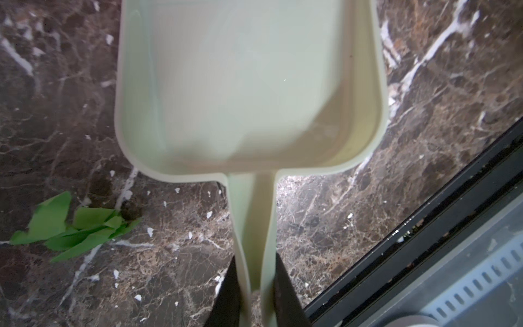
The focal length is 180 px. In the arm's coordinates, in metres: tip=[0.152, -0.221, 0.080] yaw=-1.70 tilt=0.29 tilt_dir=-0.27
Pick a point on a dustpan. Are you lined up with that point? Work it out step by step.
Dustpan: pixel (284, 76)
Going straight down, the gripper lands at: (254, 264)
Error right in the picture ≈ 0.018 m
Error up in the picture ≈ 0.092 m
Picture right, in the arm's axes = (cos(yaw), sin(yaw)) = (cos(-1.70), sin(-1.70)) = (-0.129, -0.992)
Picture up, in the arm's axes = (-sin(yaw), cos(yaw)) = (0.992, -0.129)
Move = error right * picture right + error up * picture up = 0.018 * (-0.129, -0.992) + 0.092 * (0.992, -0.129) = (0.089, -0.030) m
Target = tip + move = (0.152, -0.221) + (0.089, -0.030) = (0.241, -0.251) m
Distance to move = sqrt(0.089^2 + (-0.030)^2) = 0.094 m
Lined up (within 0.02 m)? 0.094 >= 0.02, so no
